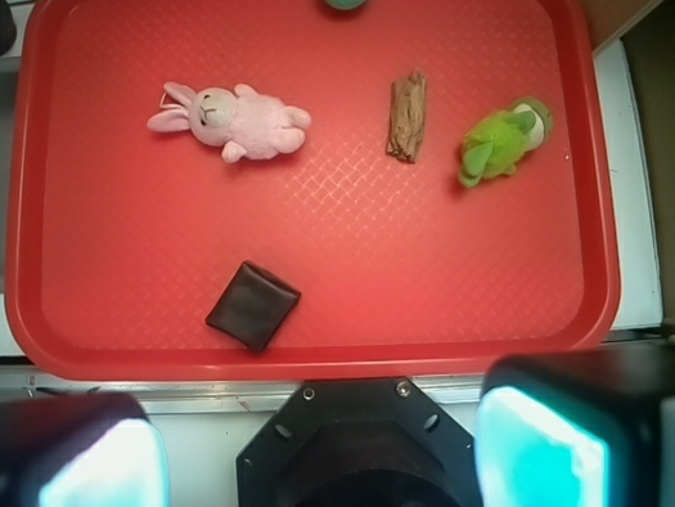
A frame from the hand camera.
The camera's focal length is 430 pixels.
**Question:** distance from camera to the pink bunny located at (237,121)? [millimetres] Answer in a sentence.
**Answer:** The pink bunny located at (237,121) sits 273 mm from the camera.

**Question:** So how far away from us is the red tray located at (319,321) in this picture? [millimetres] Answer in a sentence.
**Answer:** Looking through the camera, the red tray located at (319,321) is about 290 mm away.

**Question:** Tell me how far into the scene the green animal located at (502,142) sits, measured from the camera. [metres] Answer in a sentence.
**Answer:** The range from the camera to the green animal located at (502,142) is 0.27 m.

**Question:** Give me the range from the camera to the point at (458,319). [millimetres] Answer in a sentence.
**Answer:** From the viewpoint of this photo, the point at (458,319) is 293 mm away.

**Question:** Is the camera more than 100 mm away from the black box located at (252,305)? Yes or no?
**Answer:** yes

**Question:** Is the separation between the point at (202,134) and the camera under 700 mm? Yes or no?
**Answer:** yes

